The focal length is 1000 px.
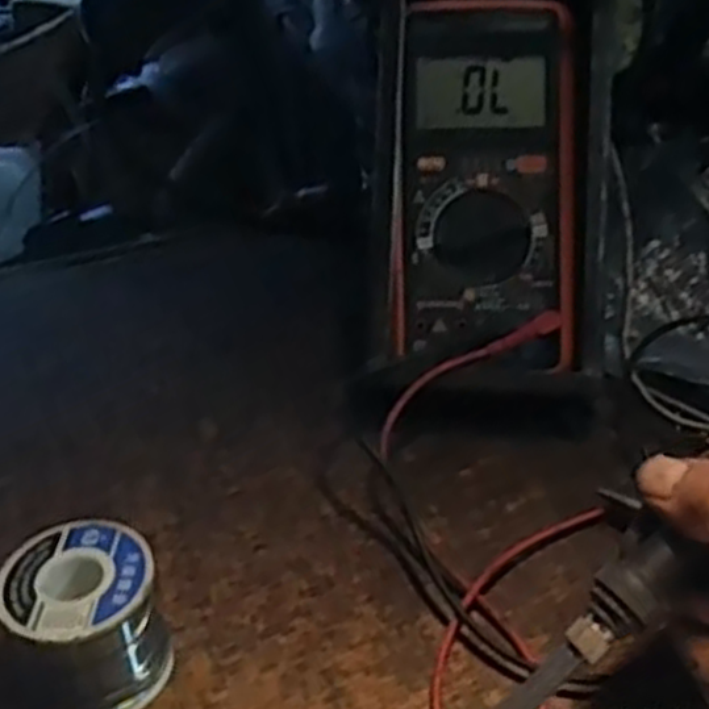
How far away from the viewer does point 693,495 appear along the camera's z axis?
0.28 metres

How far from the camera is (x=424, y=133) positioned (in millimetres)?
472

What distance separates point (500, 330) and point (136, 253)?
0.27 metres

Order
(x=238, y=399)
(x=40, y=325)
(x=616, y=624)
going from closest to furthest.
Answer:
(x=616, y=624) → (x=238, y=399) → (x=40, y=325)

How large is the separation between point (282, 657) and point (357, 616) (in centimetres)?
3.3

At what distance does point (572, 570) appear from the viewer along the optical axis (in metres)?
0.40

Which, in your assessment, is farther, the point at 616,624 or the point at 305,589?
the point at 305,589

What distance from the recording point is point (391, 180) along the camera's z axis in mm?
464

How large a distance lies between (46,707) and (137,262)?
0.31 metres

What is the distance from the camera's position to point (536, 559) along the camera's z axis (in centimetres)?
40.8

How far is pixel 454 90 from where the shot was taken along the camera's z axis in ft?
1.54

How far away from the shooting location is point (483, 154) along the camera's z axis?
1.538 feet

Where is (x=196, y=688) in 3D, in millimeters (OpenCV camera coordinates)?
(-57, 122, 365)

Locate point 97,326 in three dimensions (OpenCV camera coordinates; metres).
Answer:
(-0.139, -0.015, 0.554)

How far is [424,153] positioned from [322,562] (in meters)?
0.20

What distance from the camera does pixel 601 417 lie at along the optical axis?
473 mm

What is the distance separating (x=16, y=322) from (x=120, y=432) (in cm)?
12.2

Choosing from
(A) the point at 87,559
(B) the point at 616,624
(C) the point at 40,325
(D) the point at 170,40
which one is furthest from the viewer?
(D) the point at 170,40

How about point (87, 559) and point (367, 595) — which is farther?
point (367, 595)

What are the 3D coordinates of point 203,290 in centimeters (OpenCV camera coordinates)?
(-8.6, -3.7, 58.1)

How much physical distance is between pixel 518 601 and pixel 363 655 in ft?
0.22

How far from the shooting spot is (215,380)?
0.51 metres

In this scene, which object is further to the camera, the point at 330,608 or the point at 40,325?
the point at 40,325
